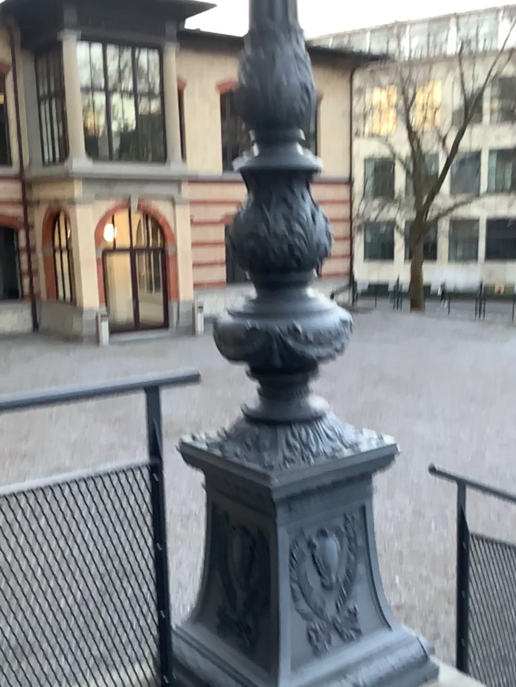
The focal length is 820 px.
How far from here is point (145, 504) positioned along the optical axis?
7.04ft

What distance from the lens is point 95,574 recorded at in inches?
82.2

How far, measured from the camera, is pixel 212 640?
2.36 metres

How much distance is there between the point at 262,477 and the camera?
211cm

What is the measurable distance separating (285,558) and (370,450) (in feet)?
1.24

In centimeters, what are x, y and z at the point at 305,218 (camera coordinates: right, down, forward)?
(12, -33, 216)

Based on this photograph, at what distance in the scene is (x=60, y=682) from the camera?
82.0 inches

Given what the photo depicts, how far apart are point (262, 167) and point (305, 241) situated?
22 cm

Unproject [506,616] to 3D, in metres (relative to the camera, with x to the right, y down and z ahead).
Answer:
(0.94, 1.04, 3.03)

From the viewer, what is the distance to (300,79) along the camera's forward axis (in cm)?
215

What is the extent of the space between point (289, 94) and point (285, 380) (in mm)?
744

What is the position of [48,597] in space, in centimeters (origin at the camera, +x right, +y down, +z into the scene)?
(-51, 63, 202)

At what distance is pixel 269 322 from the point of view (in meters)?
2.16

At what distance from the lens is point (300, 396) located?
7.38 feet

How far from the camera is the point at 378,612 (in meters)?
2.42
